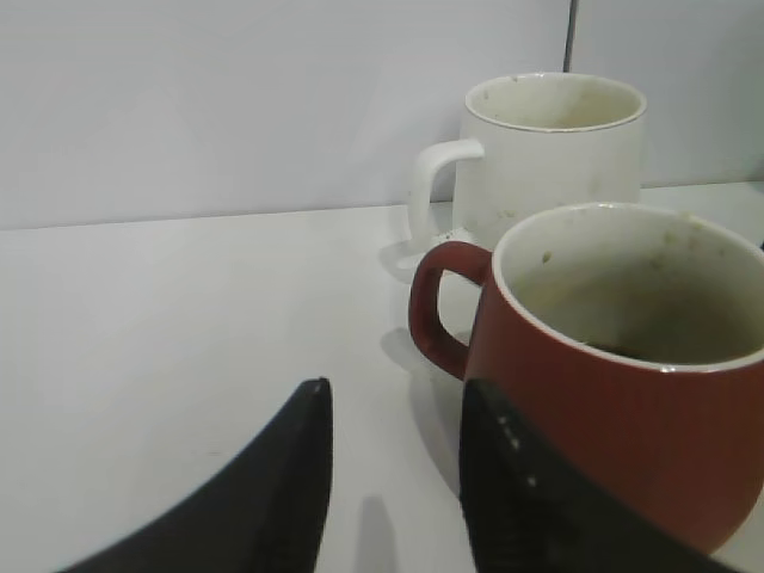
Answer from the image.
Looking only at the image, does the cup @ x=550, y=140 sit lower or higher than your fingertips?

higher

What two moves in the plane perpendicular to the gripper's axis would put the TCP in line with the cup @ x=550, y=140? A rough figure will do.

right by 6 cm / up by 4 cm

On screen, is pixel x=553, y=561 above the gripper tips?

no

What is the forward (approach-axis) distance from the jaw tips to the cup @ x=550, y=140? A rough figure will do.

about 14 cm

